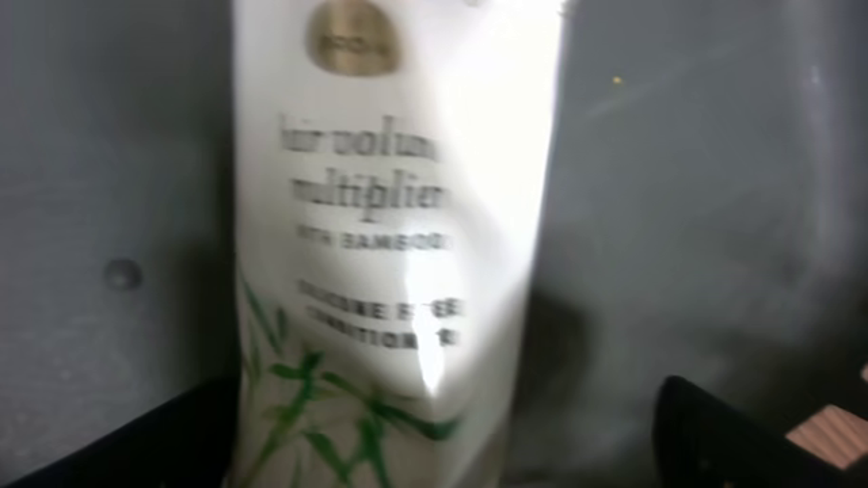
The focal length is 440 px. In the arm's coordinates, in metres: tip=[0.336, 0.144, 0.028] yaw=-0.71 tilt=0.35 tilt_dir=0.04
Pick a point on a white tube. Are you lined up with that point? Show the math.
White tube: pixel (393, 232)
Going straight down, the gripper lands at: (431, 401)
Gap right in the picture: about -0.010 m
Gap up in the picture: about 0.040 m
Picture right, in the arm's axes = (cos(yaw), sin(yaw)) = (cos(-0.71), sin(-0.71)) = (0.758, -0.652)
Picture up, in the arm's axes = (-sin(yaw), cos(yaw)) = (0.652, 0.758)
Move = gap right * picture right + gap up * picture up = -0.010 * (0.758, -0.652) + 0.040 * (0.652, 0.758) = (0.019, 0.037) m
Target = tip + move = (0.336, 0.144) + (0.019, 0.037) = (0.355, 0.181) m
Length of the move = sqrt(0.019^2 + 0.037^2) = 0.042 m
Lined up (within 0.02 m)? 0.042 >= 0.02, so no
